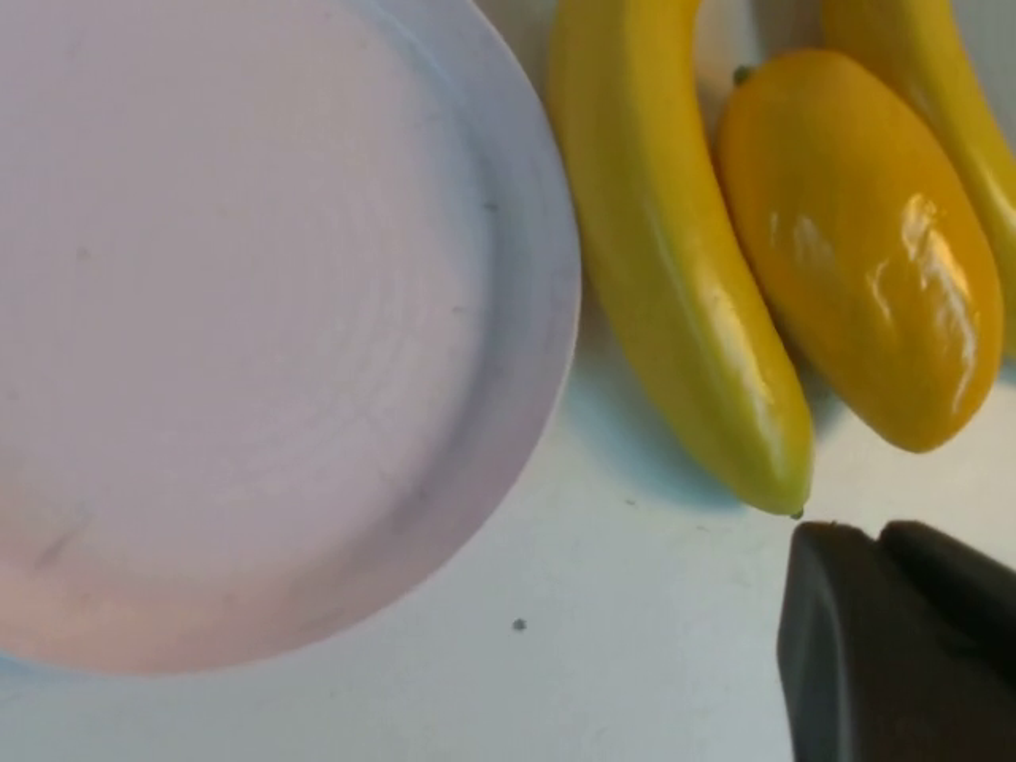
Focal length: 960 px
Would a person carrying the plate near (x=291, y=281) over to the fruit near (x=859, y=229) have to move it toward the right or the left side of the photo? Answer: right
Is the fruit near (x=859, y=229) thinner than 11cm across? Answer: Yep.
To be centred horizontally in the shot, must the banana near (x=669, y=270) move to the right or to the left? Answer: left
